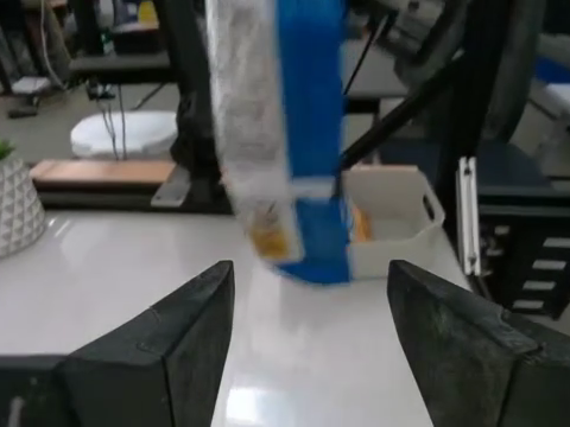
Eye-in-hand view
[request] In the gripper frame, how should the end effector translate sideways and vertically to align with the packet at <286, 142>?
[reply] 0.7 cm left, then 3.6 cm up
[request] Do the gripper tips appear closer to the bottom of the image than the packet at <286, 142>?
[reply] yes
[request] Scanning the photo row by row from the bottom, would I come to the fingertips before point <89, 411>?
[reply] no
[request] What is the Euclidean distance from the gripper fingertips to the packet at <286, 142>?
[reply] approx. 4.3 cm
